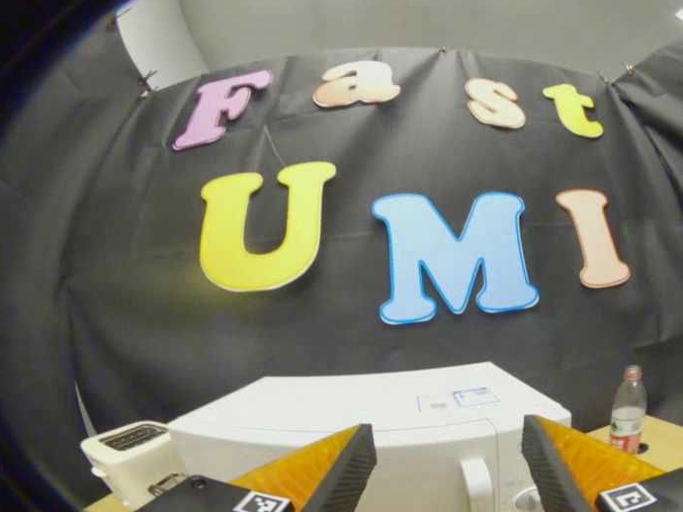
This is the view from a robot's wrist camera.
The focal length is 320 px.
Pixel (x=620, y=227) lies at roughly 61 centimeters from the camera.
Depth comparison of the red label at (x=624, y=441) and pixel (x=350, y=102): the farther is pixel (x=350, y=102).
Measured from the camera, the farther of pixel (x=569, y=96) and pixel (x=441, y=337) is pixel (x=569, y=96).
